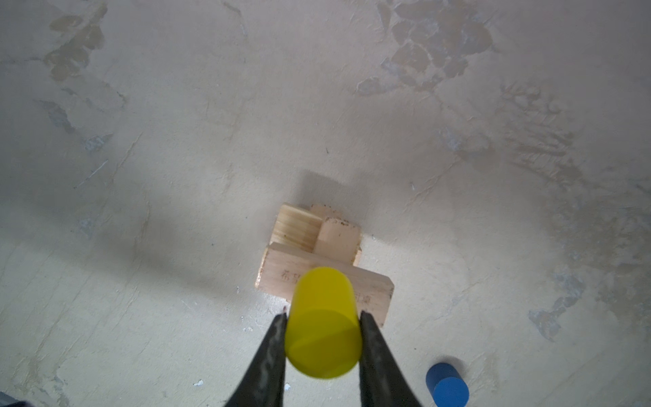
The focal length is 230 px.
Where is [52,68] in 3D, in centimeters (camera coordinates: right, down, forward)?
(-23.4, -10.7, 19.8)

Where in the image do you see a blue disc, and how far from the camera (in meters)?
[448,386], 0.191 meters

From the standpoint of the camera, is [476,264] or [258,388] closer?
[258,388]

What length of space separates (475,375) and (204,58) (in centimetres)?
35.4

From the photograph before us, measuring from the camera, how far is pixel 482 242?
199 millimetres

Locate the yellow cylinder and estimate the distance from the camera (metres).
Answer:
(322,324), 0.084 metres

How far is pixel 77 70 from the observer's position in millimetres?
198

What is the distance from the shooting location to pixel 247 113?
19.6cm

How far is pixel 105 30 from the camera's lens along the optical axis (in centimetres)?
19.5

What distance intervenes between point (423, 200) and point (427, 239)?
0.104 ft

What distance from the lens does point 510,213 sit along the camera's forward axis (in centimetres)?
19.7

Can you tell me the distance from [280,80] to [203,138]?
81mm

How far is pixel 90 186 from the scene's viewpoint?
0.204 metres

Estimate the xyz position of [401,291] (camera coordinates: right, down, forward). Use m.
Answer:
(0.071, 0.075, 0.203)

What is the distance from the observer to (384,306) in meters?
0.131

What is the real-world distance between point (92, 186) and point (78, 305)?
10.4cm

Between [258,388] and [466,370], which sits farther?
[466,370]

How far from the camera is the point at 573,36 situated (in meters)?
0.187
